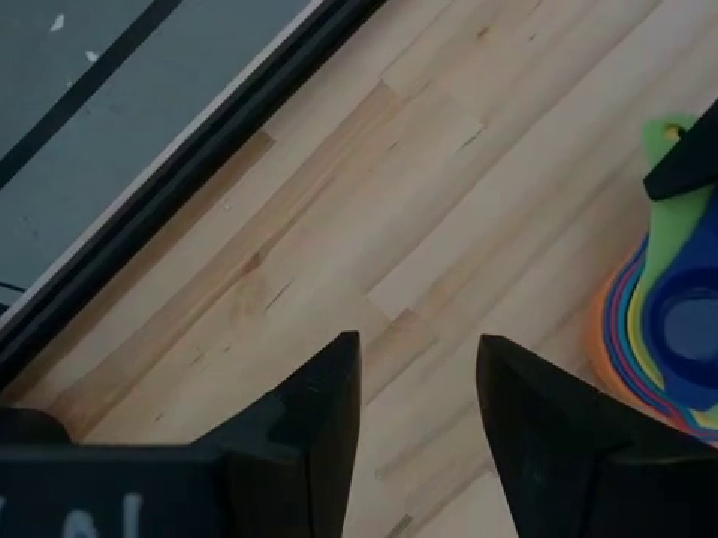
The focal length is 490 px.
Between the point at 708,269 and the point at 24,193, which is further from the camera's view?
the point at 24,193

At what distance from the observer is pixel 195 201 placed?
324mm

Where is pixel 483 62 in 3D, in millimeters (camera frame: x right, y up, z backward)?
(78, 129, -299)

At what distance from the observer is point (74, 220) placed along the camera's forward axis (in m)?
1.34

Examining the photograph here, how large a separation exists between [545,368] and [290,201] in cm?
24.7

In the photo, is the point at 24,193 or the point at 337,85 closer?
the point at 337,85

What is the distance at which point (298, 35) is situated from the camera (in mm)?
310

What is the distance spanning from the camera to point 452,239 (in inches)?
11.30

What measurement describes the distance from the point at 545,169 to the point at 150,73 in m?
1.36

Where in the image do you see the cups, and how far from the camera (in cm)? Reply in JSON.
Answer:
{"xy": [709, 336], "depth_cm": 19.7}

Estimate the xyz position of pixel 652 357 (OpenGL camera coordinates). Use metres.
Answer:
(0.126, -0.038, -0.199)

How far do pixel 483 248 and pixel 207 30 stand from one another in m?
1.32

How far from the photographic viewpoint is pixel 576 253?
271mm

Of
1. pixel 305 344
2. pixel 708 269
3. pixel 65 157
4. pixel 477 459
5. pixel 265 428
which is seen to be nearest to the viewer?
pixel 265 428

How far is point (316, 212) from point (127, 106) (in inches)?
50.39

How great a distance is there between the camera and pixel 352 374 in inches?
3.45

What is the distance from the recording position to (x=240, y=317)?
1.008 feet

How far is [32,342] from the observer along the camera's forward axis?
321 mm
